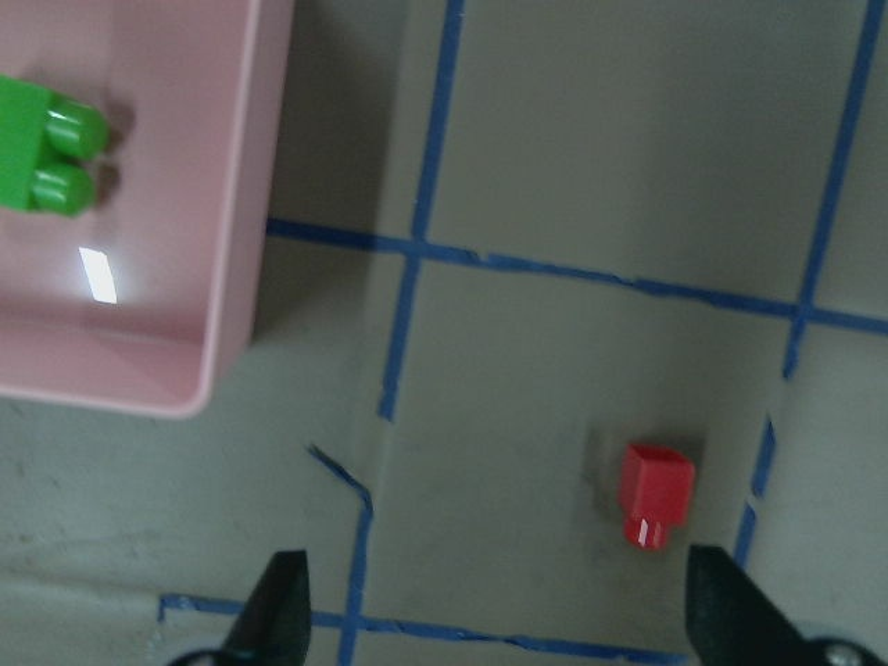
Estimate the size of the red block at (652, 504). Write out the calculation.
True size: about 6.0 cm
Edges: (646, 549), (662, 447)
Apparent size = sqrt((662 - 646)^2 + (549 - 447)^2) = 103 px
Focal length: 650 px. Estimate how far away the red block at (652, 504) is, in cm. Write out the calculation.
Depth = focal length * true size / apparent size = 650 * 6.0 / 103 = 37.9 cm
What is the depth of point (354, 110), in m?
0.36
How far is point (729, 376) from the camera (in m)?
0.39
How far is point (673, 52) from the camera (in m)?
0.36
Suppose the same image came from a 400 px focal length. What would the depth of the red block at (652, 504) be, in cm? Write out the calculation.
Depth = focal length * true size / apparent size = 400 * 6.0 / 103 = 23.3 cm
